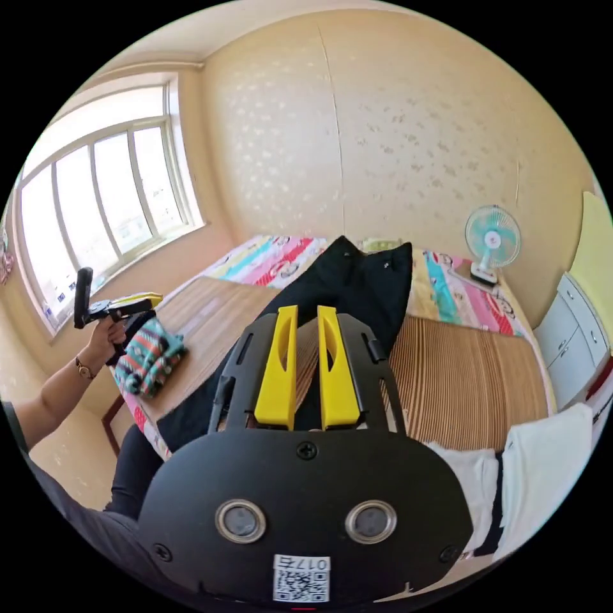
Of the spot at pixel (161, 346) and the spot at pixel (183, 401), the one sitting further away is the spot at pixel (161, 346).
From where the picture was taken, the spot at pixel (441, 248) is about 41.1 in away.
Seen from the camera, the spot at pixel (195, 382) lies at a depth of 21.9 in.
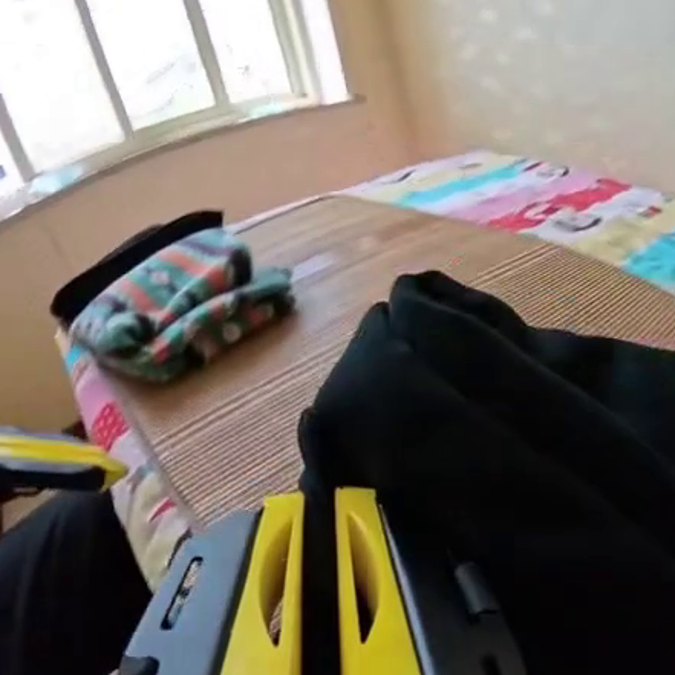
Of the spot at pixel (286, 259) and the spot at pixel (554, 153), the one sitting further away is the spot at pixel (554, 153).
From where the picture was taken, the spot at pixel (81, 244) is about 54.8 in away.
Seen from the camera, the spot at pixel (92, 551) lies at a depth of 14.8 in.
